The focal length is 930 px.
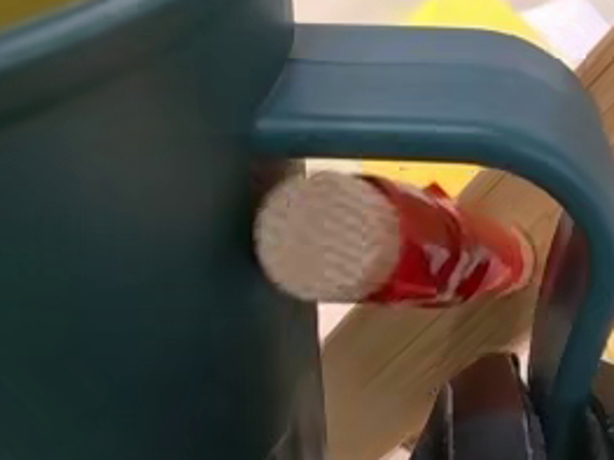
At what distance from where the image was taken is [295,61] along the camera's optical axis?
8.1cm

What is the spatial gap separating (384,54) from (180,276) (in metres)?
0.027

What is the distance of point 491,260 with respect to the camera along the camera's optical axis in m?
0.091

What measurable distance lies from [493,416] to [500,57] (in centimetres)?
3.2

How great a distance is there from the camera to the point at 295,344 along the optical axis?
8.7cm

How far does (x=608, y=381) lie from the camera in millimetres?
81

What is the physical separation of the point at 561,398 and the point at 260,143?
1.32 inches

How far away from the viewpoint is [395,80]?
0.078 m

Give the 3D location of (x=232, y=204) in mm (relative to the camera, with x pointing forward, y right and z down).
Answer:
(73, -6, -2)

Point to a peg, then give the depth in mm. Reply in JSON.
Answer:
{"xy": [325, 237], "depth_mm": 73}

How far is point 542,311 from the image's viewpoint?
0.087m

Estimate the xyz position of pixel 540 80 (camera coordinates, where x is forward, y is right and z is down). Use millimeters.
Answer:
(80, 20, -13)

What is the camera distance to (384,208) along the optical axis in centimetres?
7.4

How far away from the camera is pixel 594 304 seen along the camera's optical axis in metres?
0.074
